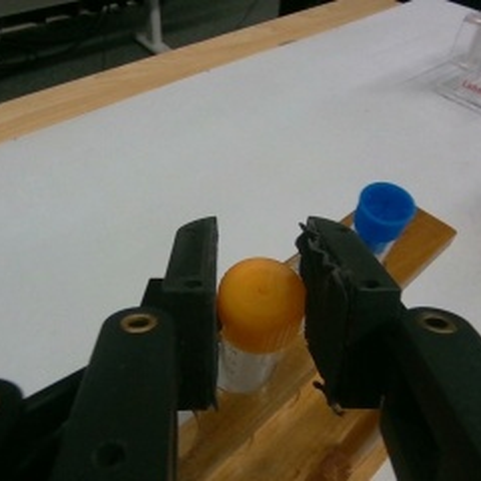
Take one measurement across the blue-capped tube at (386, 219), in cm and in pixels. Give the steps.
Physical size ≈ 1.5 cm
Endpoints: (359, 199), (402, 232)
Apparent size = √((402 − 359)² + (232 − 199)²) = 54 px
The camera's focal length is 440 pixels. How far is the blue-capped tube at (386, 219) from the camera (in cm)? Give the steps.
Depth = focal length × physical size ÷ apparent size = 440 × 1.5 ÷ 54 = 12.2 cm
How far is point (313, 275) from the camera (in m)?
0.089
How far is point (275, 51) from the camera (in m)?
0.475
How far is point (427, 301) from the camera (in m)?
0.253
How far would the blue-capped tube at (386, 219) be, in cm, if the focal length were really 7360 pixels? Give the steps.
Depth = focal length × physical size ÷ apparent size = 7360 × 1.5 ÷ 54 = 204.4 cm
